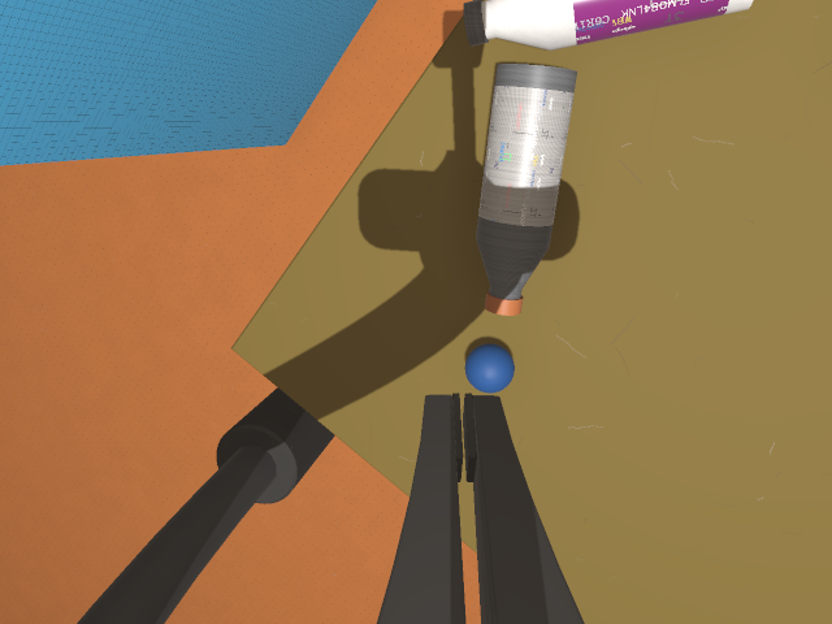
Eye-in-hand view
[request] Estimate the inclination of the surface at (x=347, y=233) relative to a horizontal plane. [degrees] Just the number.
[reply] 0
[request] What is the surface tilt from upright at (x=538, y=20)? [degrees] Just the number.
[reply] 57
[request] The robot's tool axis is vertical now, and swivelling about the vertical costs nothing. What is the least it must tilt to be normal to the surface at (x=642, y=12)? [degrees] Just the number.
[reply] 44
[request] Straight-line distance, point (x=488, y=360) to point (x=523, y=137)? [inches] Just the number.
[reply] 7.2
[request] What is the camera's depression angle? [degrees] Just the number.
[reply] 69
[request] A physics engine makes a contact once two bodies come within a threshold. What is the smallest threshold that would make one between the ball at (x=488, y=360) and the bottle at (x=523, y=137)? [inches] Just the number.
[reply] 1.4
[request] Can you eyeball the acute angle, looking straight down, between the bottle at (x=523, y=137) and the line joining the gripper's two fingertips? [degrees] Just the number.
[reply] 85
